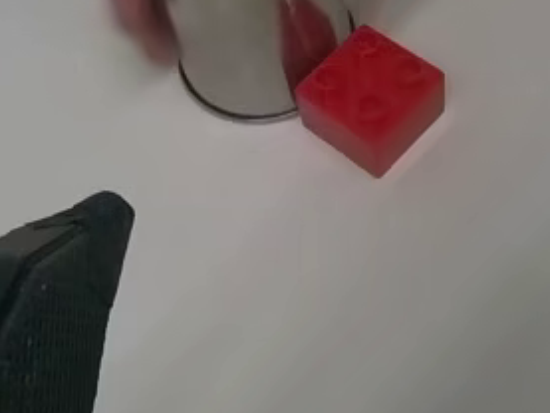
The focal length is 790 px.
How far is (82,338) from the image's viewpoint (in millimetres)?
88

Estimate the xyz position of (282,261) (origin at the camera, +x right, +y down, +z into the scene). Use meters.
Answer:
(0.003, 0.015, 0.224)

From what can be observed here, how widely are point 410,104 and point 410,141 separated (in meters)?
0.01

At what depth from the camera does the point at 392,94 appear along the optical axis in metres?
0.22

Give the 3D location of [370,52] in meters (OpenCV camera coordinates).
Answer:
(0.028, -0.046, 0.228)

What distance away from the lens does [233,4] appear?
212 millimetres

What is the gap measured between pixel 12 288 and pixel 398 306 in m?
0.15

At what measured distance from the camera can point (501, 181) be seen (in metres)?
0.22

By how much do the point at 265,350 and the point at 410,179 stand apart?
6.5 centimetres

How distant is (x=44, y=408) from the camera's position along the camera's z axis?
77 mm

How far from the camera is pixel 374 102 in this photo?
0.728 feet

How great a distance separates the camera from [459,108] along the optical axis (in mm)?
236

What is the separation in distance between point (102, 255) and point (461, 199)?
14.7 centimetres

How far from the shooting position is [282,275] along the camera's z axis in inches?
8.76

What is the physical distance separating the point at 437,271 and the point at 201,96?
9.4 centimetres

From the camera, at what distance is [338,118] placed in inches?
8.76

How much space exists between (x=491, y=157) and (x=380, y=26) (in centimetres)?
6.1

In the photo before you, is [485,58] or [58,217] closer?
[58,217]

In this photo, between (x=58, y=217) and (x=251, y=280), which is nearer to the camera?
(x=58, y=217)

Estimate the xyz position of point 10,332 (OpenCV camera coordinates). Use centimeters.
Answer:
(-2.3, 1.1, 7.0)

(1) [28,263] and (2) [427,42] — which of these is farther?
(2) [427,42]
